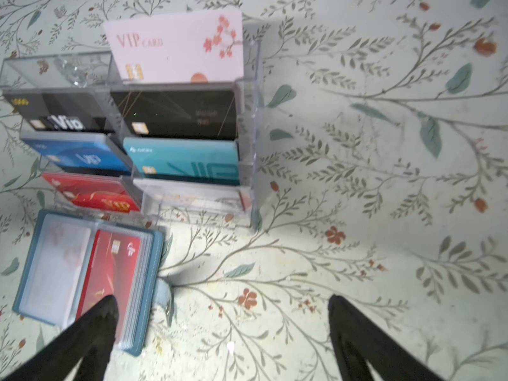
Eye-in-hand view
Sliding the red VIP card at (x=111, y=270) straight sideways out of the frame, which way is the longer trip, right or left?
right

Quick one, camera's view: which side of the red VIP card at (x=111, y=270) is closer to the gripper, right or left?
right

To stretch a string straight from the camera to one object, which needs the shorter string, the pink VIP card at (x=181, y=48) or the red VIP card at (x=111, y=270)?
the pink VIP card

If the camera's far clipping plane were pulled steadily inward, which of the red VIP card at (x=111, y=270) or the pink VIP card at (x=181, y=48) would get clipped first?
the red VIP card

